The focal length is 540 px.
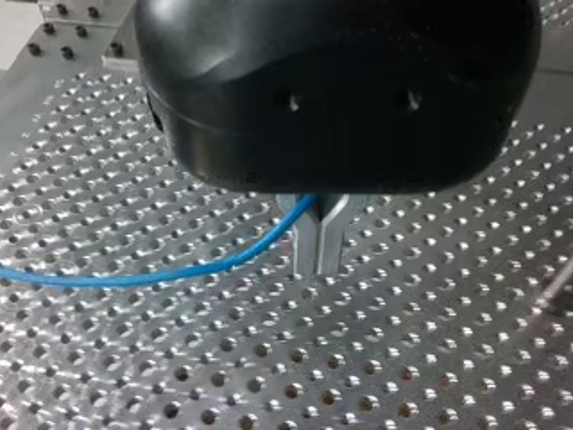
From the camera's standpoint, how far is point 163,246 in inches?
13.44

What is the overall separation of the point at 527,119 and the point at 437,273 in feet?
0.541

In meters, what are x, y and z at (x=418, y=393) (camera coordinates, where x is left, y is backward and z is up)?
(-0.069, -0.288, -0.094)

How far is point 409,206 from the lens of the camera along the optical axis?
36.8cm

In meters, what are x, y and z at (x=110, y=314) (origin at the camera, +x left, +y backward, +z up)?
(0.102, -0.314, -0.058)

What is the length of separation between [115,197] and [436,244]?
0.698 ft

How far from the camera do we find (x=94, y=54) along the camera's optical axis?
46.0cm

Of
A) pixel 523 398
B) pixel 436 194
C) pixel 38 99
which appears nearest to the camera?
pixel 523 398

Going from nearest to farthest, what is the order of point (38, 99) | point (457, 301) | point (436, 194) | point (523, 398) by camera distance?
point (523, 398) < point (457, 301) < point (436, 194) < point (38, 99)

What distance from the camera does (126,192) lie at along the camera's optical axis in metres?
0.368

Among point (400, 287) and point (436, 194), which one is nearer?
point (400, 287)

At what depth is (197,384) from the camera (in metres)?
0.287

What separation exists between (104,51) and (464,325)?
0.359 meters

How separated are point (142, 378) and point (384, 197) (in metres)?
0.192

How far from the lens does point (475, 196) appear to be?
1.218 feet

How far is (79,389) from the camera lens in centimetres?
28.4

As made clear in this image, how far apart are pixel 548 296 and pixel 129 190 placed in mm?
270

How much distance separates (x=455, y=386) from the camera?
0.291 m

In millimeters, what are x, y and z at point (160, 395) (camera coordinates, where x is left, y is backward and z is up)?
(66, -284, -95)

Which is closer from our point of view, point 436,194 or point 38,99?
point 436,194

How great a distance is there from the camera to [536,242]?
1.153 feet

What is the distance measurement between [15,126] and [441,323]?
0.332 m

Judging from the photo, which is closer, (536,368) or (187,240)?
(536,368)
